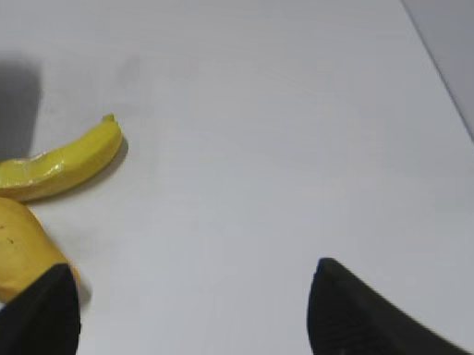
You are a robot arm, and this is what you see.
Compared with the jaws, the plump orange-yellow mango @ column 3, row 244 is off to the left.
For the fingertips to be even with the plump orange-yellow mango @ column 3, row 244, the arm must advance 184 millimetres.
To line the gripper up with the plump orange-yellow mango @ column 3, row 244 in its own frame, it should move 132 millimetres to the left and 84 millimetres down.
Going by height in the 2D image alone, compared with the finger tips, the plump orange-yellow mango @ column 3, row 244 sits higher.
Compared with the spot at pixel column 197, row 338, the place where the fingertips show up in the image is higher.
